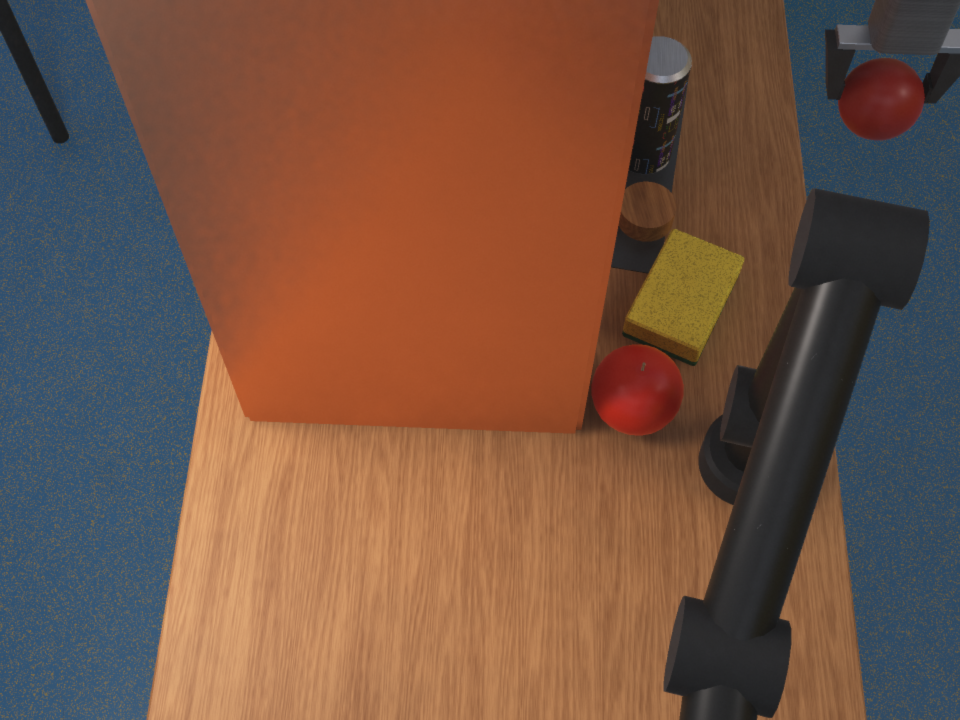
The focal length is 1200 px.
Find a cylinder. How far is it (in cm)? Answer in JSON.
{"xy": [647, 211], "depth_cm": 108.5}
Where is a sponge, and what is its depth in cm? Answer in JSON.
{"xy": [683, 296], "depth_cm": 103.4}
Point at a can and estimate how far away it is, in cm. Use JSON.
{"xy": [660, 105], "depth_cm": 104.2}
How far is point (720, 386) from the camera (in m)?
1.025
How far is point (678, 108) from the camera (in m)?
1.059
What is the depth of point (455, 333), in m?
0.863
